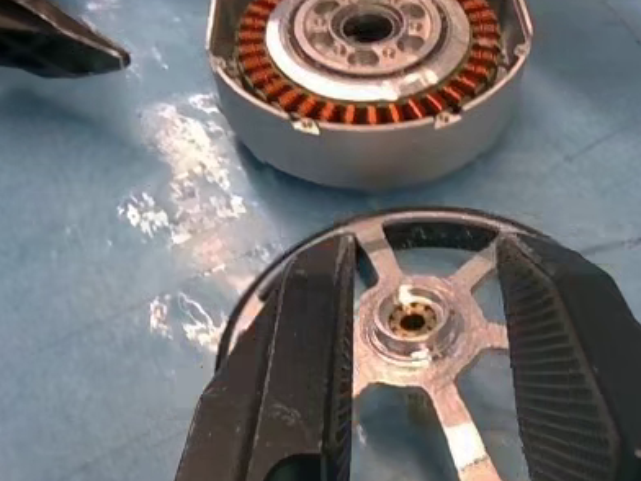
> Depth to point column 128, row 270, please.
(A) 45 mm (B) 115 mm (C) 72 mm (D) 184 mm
D
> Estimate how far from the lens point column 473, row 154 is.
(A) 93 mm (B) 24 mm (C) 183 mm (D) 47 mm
C
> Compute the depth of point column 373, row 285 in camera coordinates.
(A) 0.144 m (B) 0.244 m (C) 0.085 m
A
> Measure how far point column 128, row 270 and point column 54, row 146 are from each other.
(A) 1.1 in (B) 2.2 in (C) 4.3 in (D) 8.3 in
B
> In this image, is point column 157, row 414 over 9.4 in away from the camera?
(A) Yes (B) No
B
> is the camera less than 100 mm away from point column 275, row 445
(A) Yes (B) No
A
